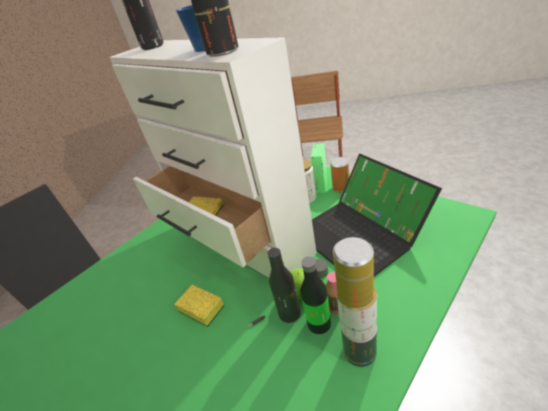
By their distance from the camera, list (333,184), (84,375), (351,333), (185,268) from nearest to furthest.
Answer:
1. (351,333)
2. (84,375)
3. (185,268)
4. (333,184)

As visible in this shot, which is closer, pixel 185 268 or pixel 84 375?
pixel 84 375

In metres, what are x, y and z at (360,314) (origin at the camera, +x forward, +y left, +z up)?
(0.601, -0.160, -0.201)

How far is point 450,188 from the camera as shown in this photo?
2573mm

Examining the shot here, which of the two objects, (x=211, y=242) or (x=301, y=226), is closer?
(x=211, y=242)

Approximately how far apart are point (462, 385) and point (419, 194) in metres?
1.107

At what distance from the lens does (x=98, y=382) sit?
0.808 m

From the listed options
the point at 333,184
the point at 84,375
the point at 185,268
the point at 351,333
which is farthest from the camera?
the point at 333,184

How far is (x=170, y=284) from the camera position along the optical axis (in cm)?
102.3

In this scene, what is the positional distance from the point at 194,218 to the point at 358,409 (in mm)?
556

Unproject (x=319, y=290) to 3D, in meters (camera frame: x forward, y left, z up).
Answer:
(0.715, -0.100, -0.185)

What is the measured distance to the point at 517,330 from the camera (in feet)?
5.367

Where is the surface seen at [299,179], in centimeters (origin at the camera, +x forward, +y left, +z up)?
(82.7, -6.3, 6.5)

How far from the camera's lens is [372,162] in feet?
3.520

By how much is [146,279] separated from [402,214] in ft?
2.728

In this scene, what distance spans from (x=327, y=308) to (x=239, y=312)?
0.863 ft

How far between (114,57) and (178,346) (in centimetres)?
76.6

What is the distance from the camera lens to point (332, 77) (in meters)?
2.719

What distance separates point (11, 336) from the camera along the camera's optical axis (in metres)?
0.973

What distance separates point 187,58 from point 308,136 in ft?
6.942

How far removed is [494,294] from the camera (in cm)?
180.8

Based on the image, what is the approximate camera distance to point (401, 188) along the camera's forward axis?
0.986 meters

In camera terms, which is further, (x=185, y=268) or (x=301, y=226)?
(x=185, y=268)
